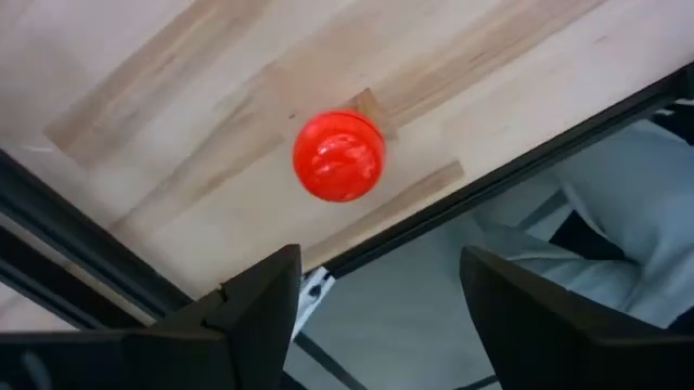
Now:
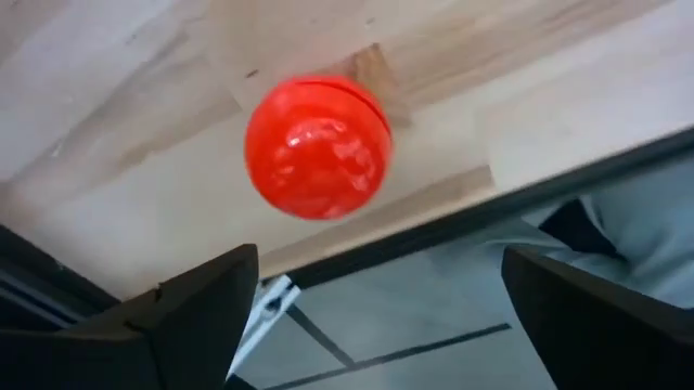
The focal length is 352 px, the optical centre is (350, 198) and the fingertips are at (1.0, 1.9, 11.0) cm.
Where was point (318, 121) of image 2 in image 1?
[337, 136]
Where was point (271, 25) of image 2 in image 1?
[302, 84]
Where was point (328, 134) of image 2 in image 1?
[344, 144]
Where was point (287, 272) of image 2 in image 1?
[323, 264]
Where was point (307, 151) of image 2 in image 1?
[331, 156]
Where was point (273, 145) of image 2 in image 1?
[311, 156]
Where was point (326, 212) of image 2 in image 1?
[347, 195]
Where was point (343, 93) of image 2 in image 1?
[351, 118]
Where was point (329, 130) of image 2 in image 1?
[344, 141]
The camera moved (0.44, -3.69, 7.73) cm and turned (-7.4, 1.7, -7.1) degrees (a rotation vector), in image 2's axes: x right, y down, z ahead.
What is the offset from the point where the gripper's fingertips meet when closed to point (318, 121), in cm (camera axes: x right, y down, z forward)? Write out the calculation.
Match in image 1: (337, 136)
Lens distortion: small
With the camera's turn undone = (337, 136) rotated by (7.4, -1.7, 7.1) degrees = (337, 86)
Parallax in y = 86 - 121 = -35 px
Pixels from centre = 86 - 198 = -112 px
Depth = (focal length · move down - pixels from centre · move ahead) / parallax = (352 · (-3.69) - (-112) · 7.73) / (-35) = (-1298.88 - (-865.76)) / (-35) = -433.12 / (-35) = 12.4 cm
Right of the camera = (x - centre x) · depth / focal length = (318 - 350) · 12.4 / 352 = -1.1 cm
Down from the camera = (y - centre y) · depth / focal length = (121 - 198) · 12.4 / 352 = -2.7 cm
Offset = (right, down, depth) - fingertips = (-1.1, -2.7, 12.4) - (1.0, 1.9, 11.0) = (-2.1, -4.6, 1.4) cm
If I closed now, would that point be between the fingertips? no
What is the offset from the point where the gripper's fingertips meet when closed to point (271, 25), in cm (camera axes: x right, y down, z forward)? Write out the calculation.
Match in image 1: (302, 84)
Lens distortion: small
With the camera's turn undone = (302, 84) rotated by (7.4, -1.7, 7.1) degrees = (307, 25)
Parallax in x = 307 - 271 = 36 px
Pixels from centre = 307 - 350 = -43 px
Depth = (focal length · move right - pixels from centre · move ahead) / parallax = (352 · 0.44 - (-43) · 7.73) / 36 = (154.88 - (-332.39)) / 36 = 487.27 / 36 = 13.5 cm
Right of the camera = (x - centre x) · depth / focal length = (271 - 350) · 13.5 / 352 = -3.0 cm
Down from the camera = (y - centre y) · depth / focal length = (25 - 198) · 13.5 / 352 = -6.6 cm
Offset = (right, down, depth) - fingertips = (-3.0, -6.6, 13.5) - (1.0, 1.9, 11.0) = (-4.0, -8.5, 2.5) cm
If I closed now, would that point be between the fingertips? no
